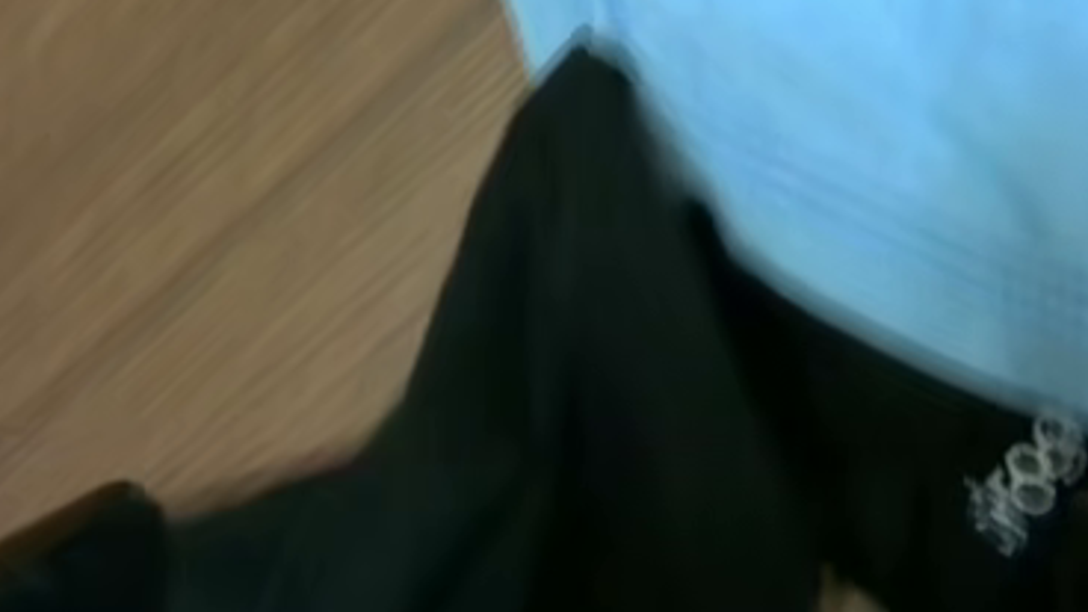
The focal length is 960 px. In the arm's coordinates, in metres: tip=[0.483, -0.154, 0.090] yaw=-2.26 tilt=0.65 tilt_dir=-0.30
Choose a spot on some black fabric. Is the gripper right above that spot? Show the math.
Black fabric: at (654, 447)
Going straight down, the gripper lands at: (741, 454)
Gap right in the picture ≈ -0.016 m
Gap up in the picture ≈ 0.001 m
Picture right, in the arm's axes = (cos(yaw), sin(yaw)) = (cos(-2.26), sin(-2.26)) = (-0.636, -0.772)
Picture up, in the arm's axes = (-sin(yaw), cos(yaw)) = (0.772, -0.636)
Move = gap right × picture right + gap up × picture up = -0.016 × (-0.636, -0.772) + 0.001 × (0.772, -0.636) = (0.011, 0.012) m
New position = tip + move = (0.483, -0.154) + (0.011, 0.012) = (0.494, -0.142) m
Length of the move = √(0.011² + 0.012²) = 0.016 m
Lined up (within 0.02 m)? 0.016 < 0.02, so yes
